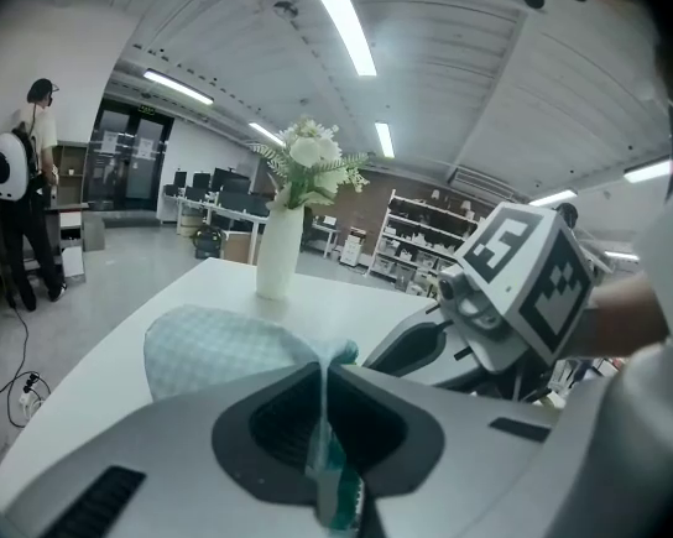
Depth-wise, of the surface at x=370, y=236 and the surface at x=208, y=178, the nearer is the surface at x=208, y=178.
The surface at x=480, y=194 and the surface at x=278, y=108 differ in depth, and the closer of them is the surface at x=278, y=108.
The photo places the surface at x=171, y=150 at a depth of 2.9 metres.
In this image, the depth of the surface at x=248, y=119 is roughly 3.1 metres.
The surface at x=413, y=170 lies at a distance from the surface at x=278, y=108 of about 3.3 metres.
The range from the camera to the surface at x=413, y=170 is 4.2 metres.
